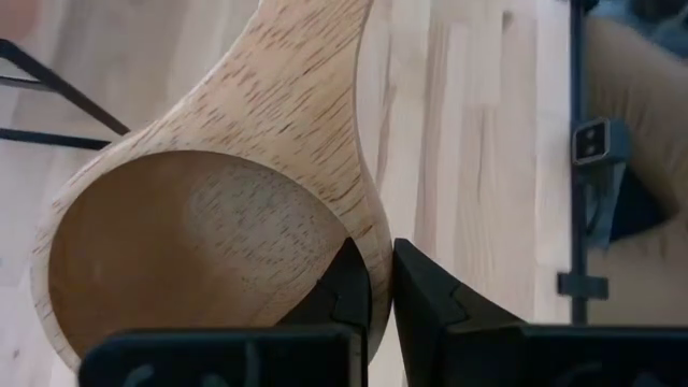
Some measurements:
In three-dimensional space, how far apart are point (141, 323) and point (435, 77), in centimeters? 39.1 centimeters
What distance is there between point (235, 272) and the handle seen at (312, 43), in centimeters? 8.0 centimeters
Tell me by how much point (435, 77) is farther from the camera than the handle seen at (312, 43). Use centimeters. 33.3 centimeters
Point (151, 317) — depth, in centimeters? 10.9 centimeters
Please tell me the depth of point (141, 323) as seen from the camera. Use centimeters. 10.7 centimeters
between point (318, 149) and point (630, 198) which is further from camera Point (630, 198)
Depth of point (235, 272) from the viewer, in centimeters? 12.0 centimeters
